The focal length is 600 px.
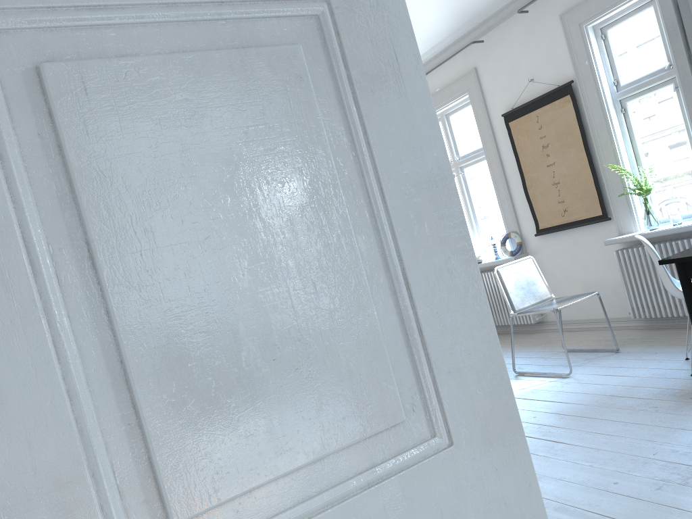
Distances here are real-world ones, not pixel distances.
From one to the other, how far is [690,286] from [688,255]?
0.15m

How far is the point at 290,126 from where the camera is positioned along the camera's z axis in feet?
2.39

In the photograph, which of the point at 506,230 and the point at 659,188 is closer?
the point at 659,188

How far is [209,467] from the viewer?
64 centimetres

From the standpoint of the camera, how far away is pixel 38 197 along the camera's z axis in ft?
1.96

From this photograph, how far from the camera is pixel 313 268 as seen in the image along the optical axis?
2.37ft

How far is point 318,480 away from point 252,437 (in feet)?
0.33

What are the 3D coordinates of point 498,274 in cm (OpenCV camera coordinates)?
(112, 3, 441)

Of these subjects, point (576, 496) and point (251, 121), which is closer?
point (251, 121)

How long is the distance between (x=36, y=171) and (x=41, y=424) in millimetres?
247

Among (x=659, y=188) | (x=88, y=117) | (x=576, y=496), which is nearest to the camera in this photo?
(x=88, y=117)

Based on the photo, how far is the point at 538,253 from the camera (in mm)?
5456

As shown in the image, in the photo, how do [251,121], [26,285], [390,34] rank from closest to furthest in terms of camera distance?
1. [26,285]
2. [251,121]
3. [390,34]

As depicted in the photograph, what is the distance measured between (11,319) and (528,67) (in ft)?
16.9

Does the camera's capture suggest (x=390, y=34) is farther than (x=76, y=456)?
Yes

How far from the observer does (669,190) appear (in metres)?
4.41

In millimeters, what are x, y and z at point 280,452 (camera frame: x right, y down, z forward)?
(-74, 205, 676)

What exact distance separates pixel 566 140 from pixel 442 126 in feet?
5.52

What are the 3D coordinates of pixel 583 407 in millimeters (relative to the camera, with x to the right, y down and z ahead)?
(1322, 764, 3335)

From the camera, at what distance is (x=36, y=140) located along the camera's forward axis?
0.60m

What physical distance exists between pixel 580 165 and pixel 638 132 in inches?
19.1

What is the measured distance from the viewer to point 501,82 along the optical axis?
17.5ft

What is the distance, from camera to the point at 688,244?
4.12 m
